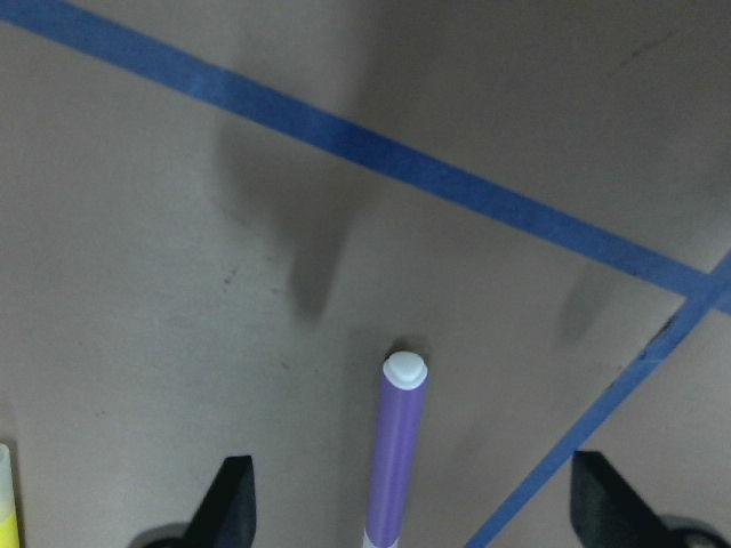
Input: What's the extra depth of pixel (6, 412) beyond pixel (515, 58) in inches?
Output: 2.3 inches.
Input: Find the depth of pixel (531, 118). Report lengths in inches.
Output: 5.6 inches.
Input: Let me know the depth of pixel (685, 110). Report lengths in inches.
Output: 5.6 inches.
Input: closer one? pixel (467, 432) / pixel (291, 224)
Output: Pixel (291, 224).
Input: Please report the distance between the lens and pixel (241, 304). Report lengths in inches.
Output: 6.8 inches.
